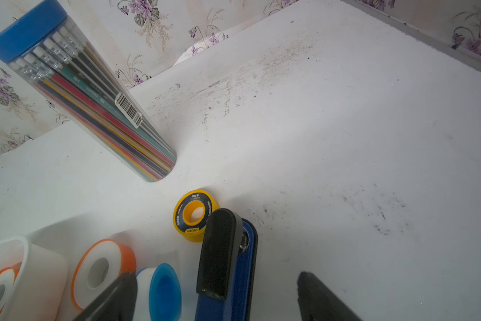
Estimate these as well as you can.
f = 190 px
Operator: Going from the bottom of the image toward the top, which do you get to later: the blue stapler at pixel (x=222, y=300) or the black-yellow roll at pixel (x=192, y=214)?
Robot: the black-yellow roll
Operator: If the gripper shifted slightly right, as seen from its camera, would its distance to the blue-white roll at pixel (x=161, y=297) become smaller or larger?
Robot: larger
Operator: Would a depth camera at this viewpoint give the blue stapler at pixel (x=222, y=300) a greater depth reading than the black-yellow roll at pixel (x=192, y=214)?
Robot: no
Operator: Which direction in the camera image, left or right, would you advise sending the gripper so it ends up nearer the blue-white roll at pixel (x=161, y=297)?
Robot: left
